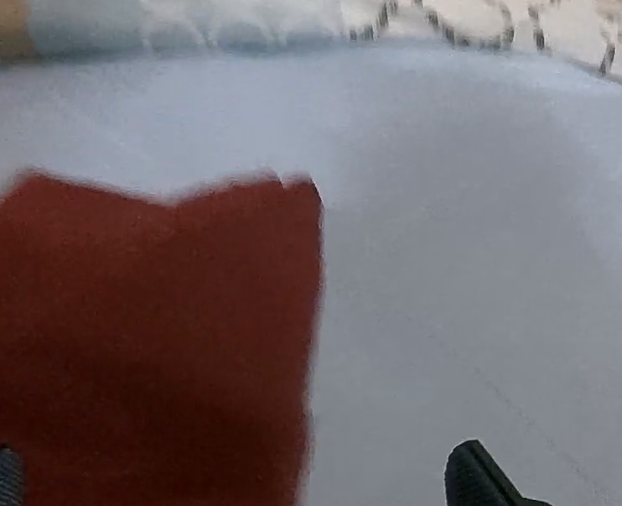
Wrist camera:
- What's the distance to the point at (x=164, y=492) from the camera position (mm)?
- It's about 177 mm away.
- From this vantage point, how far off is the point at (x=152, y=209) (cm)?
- Close to 29.9 cm.
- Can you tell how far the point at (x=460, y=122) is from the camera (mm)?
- About 576 mm.
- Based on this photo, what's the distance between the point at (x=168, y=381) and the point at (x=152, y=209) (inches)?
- Looks like 5.0 in.
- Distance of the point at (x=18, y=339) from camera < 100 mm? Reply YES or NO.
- NO.
